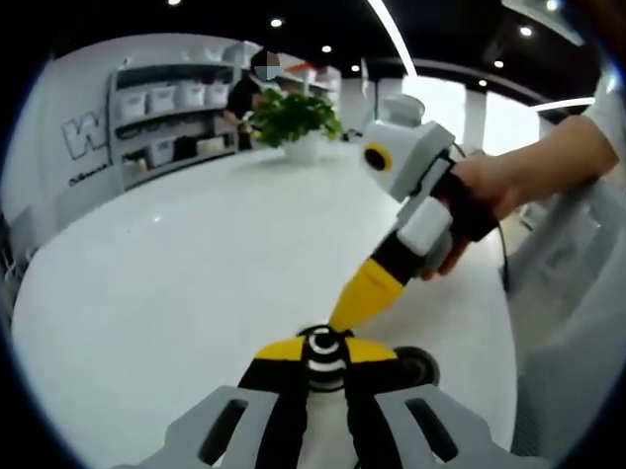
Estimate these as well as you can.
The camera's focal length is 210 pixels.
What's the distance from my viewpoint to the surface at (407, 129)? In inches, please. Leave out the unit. 5.2
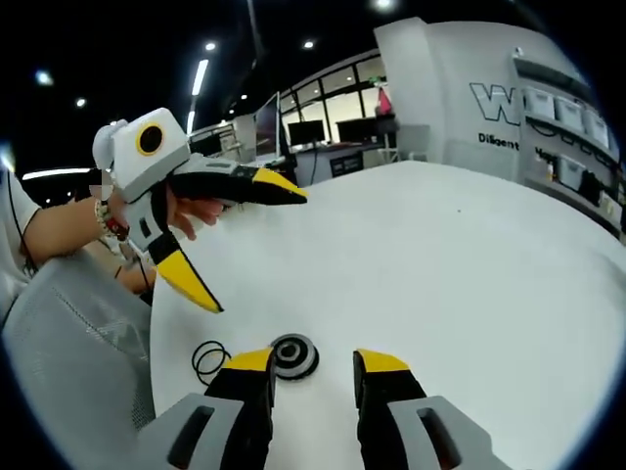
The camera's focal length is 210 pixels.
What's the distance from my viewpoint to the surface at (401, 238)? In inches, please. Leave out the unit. 12.2
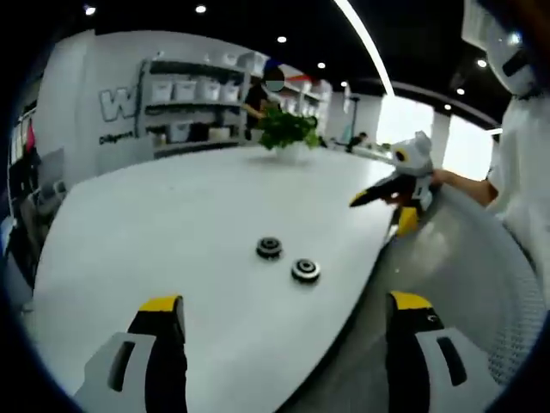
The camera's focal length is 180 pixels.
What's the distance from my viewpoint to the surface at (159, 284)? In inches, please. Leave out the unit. 8.2
